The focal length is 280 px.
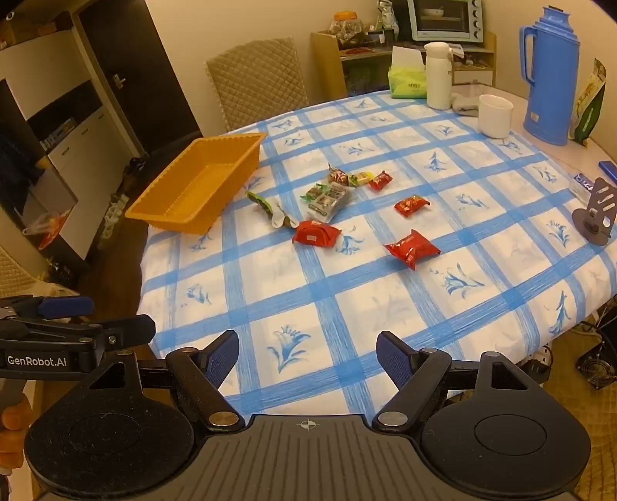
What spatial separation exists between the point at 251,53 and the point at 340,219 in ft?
3.729

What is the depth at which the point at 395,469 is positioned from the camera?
0.136 ft

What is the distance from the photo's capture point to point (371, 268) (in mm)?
372

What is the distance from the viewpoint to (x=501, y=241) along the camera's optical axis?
1.141 feet

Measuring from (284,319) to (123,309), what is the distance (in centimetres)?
155.2

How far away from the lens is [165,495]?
1.28 inches

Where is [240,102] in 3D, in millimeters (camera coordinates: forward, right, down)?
(1194, -321, -784)

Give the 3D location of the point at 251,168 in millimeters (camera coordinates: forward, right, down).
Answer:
(566, -117, -202)

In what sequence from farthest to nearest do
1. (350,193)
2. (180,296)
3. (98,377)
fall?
(350,193) > (180,296) > (98,377)

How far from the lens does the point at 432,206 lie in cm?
41.7

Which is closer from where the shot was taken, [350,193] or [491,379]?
[491,379]

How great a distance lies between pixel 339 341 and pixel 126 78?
3429mm

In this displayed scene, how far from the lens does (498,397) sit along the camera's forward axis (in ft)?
0.187

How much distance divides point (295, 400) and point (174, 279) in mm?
286

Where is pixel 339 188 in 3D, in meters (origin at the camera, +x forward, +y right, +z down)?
(0.453, 0.051, -0.126)

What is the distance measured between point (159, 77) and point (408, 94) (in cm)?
286.1

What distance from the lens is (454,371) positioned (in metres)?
0.081

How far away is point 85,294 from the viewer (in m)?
1.633

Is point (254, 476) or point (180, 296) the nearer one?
point (254, 476)

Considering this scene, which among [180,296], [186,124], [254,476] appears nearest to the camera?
[254,476]

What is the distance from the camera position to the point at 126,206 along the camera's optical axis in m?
2.223

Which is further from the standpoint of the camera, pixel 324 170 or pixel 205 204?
pixel 324 170

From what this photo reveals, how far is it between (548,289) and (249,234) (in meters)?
0.461
